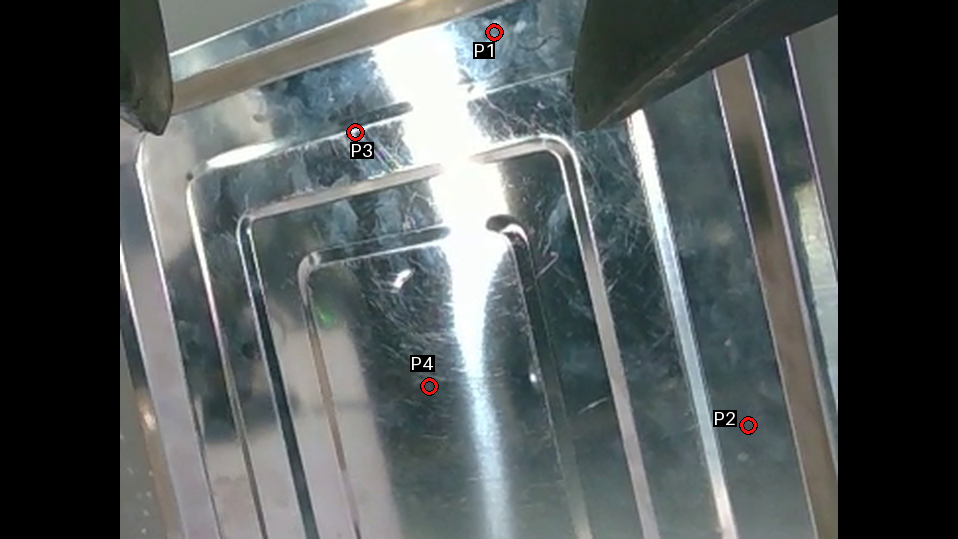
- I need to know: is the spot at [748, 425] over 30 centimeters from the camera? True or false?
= False.
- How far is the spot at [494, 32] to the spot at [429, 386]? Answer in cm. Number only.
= 12
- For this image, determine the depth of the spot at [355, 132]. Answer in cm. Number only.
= 27
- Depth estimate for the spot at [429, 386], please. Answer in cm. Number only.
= 27
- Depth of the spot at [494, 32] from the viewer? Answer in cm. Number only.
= 24
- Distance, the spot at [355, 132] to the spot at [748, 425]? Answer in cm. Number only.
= 16
